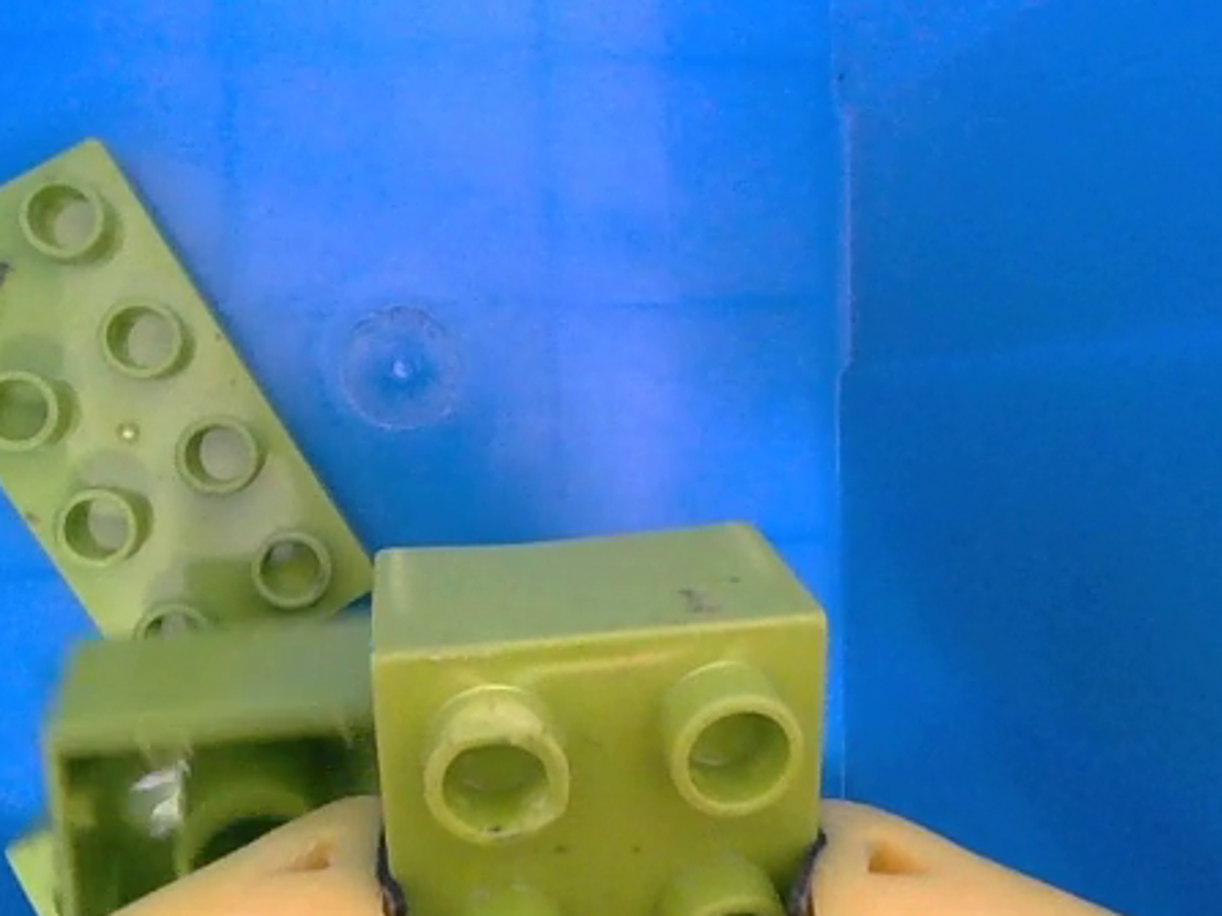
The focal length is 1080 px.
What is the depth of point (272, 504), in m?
0.132
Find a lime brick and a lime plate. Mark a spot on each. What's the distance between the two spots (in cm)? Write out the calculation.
Lime brick: at (600, 764), depth: about 7.1 cm
Lime plate: at (105, 397), depth: about 12.7 cm
Gap in the image plane: about 6.5 cm
Depth gap = 12.7 - 7.1 = 5.6 cm
Distance = sqrt(gap in the image plane^2 + depth gap^2) = sqrt(6.5^2 + 5.6^2) = 8.6 cm
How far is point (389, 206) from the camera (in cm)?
14.2
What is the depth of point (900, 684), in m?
0.142
